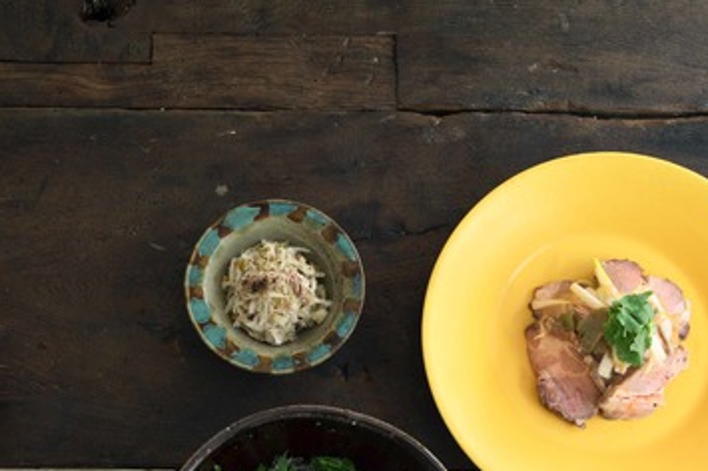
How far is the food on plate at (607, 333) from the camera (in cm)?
76.3
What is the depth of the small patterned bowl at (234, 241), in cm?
75.7
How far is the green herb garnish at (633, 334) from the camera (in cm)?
72.9
